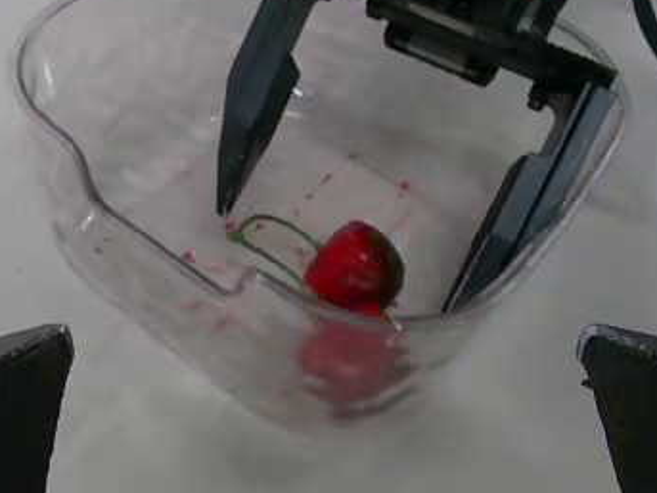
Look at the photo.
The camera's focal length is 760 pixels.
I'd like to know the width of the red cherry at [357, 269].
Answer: 27 mm
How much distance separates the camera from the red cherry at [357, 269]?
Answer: 230 mm
